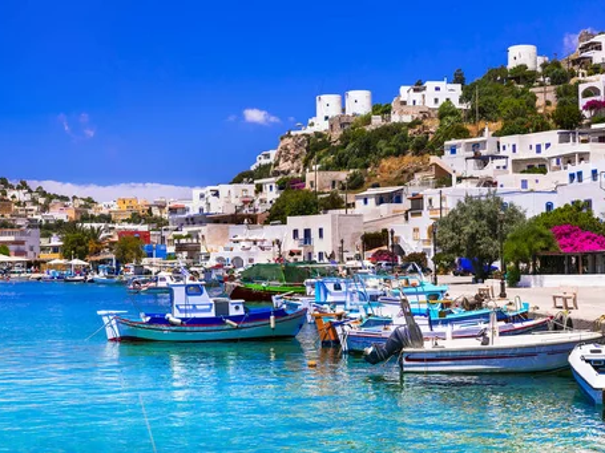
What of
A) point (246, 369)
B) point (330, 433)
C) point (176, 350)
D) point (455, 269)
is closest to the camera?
point (330, 433)

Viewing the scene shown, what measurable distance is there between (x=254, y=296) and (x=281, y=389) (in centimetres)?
3092

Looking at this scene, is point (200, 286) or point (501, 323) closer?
point (501, 323)

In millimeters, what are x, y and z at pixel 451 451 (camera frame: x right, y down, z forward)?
(2552, 3856, 15605)

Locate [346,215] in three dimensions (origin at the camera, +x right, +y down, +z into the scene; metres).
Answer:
(3.57, -0.87, 73.84)

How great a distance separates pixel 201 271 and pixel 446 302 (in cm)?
4759

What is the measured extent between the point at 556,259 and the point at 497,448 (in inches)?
1255

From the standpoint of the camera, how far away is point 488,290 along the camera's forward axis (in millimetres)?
35366

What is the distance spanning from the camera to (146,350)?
30.1 m

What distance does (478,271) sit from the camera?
1948 inches

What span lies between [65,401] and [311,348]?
36.0 feet

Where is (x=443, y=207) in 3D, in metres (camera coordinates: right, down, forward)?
(9.87, -1.30, 63.75)

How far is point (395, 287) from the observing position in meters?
38.6

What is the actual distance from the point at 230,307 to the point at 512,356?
13282mm

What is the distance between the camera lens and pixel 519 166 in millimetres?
79804

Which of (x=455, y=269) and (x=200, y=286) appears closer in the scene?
(x=200, y=286)

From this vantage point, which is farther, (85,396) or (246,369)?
(246,369)

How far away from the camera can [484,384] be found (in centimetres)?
2115

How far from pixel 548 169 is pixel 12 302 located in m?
44.3

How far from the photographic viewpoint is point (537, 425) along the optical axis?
17.2 metres

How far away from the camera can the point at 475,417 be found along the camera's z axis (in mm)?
17956

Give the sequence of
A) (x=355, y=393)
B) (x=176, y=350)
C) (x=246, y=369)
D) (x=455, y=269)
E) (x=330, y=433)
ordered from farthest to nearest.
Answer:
(x=455, y=269) → (x=176, y=350) → (x=246, y=369) → (x=355, y=393) → (x=330, y=433)

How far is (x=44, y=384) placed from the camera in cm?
2290
